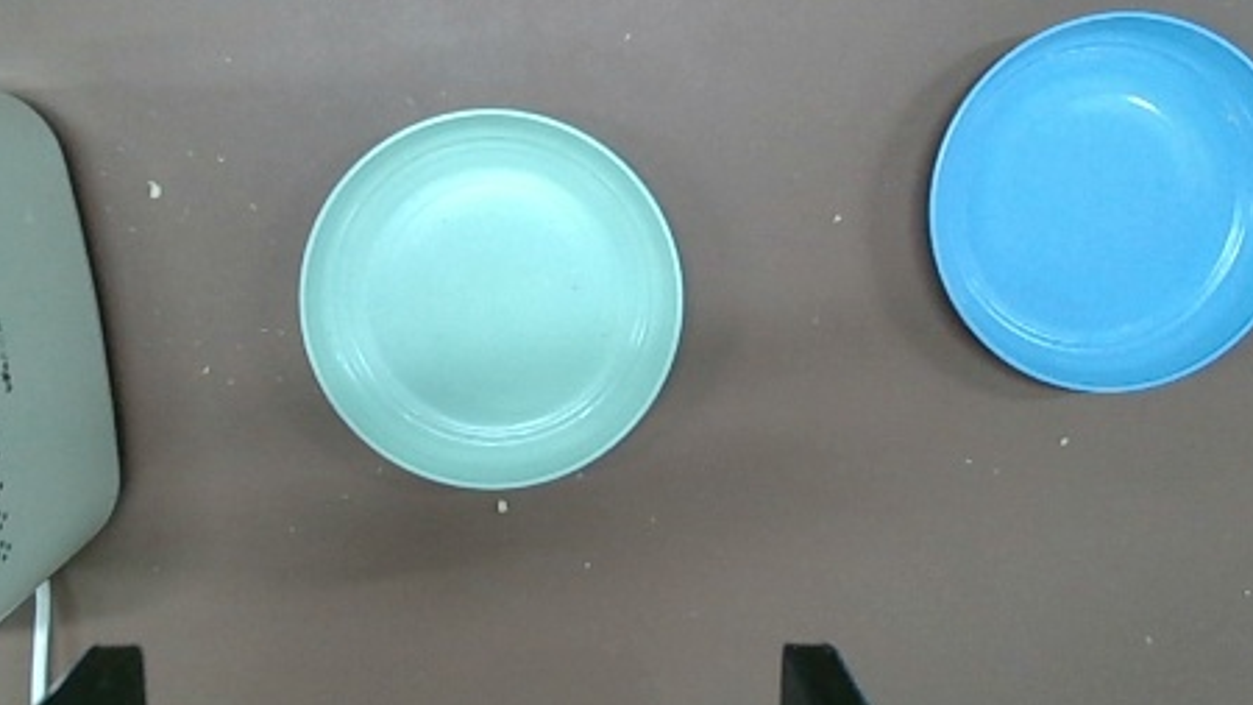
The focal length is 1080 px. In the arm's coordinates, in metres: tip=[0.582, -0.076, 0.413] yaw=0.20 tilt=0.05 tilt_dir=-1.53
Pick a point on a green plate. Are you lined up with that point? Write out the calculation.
Green plate: at (491, 263)
Spot straight below the gripper: (522, 273)
Offset right in the image ≈ -0.016 m
Offset up in the image ≈ 0.006 m
Image right, in the arm's axes = (cos(yaw), sin(yaw)) = (cos(0.20), sin(0.20)) = (0.980, 0.199)
Image up, in the arm's axes = (-sin(yaw), cos(yaw)) = (-0.199, 0.980)
Move = offset right * image right + offset up * image up = -0.016 * (0.980, 0.199) + 0.006 * (-0.199, 0.980) = (-0.017, 0.003) m
Target = tip + move = (0.582, -0.076) + (-0.017, 0.003) = (0.565, -0.073) m
Distance to move = sqrt((-0.017)^2 + 0.003^2) = 0.017 m
Lined up (within 0.02 m)? 0.017 < 0.02, so yes
